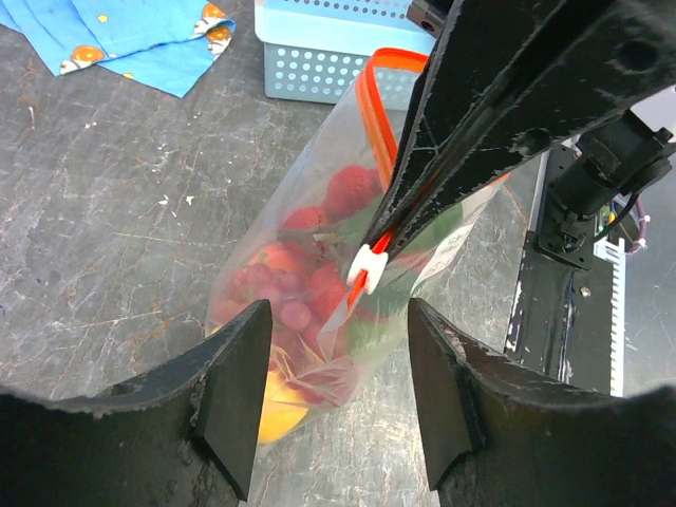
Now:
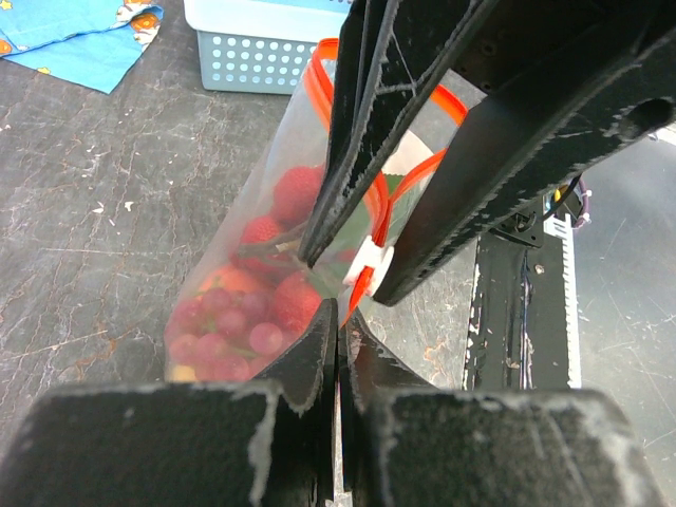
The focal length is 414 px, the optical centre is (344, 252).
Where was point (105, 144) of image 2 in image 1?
[174, 143]
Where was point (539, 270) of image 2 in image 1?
[585, 293]
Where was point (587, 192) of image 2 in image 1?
[645, 217]
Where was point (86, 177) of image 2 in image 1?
[155, 172]
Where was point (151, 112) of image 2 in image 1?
[217, 116]
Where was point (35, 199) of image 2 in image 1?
[111, 188]
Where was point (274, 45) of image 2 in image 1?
[334, 58]
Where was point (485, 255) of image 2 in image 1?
[528, 273]
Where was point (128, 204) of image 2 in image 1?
[189, 198]
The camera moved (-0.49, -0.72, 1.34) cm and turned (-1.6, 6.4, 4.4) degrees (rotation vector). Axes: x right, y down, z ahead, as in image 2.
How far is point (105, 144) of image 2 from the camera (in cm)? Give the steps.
Match in image 1: (174, 143)
Lens distortion: small
Corrected for the turn = (174, 143) rotated by (1.6, -6.4, -4.4) degrees = (107, 140)
Parallax in y = 140 − 144 = -4 px, too small to triangulate
Depth ≈ 40.7 cm
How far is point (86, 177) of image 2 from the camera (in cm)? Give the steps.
Match in image 1: (155, 172)
Lens distortion: small
Corrected for the turn = (155, 172) rotated by (1.6, -6.4, -4.4) degrees = (88, 172)
Parallax in y = 172 − 177 = -5 px, too small to triangulate
Depth ≈ 38.3 cm
